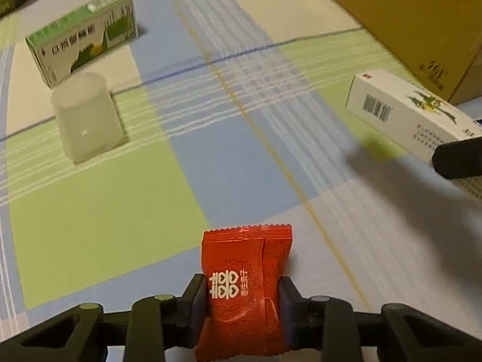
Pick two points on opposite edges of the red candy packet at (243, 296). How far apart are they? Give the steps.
True size ≈ 6.1 cm
Endpoints: (240, 355), (247, 226)
Apparent size = √((247 − 240)² + (355 − 226)²) = 129 px
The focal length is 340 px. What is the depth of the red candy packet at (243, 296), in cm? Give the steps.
Distance = focal length × true size ÷ apparent size = 340 × 6.1 ÷ 129 = 16.1 cm
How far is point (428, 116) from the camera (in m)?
0.164
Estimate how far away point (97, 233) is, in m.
0.232
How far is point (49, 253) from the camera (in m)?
0.221
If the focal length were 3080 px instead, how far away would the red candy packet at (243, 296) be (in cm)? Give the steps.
Distance = focal length × true size ÷ apparent size = 3080 × 6.1 ÷ 129 = 145.6 cm
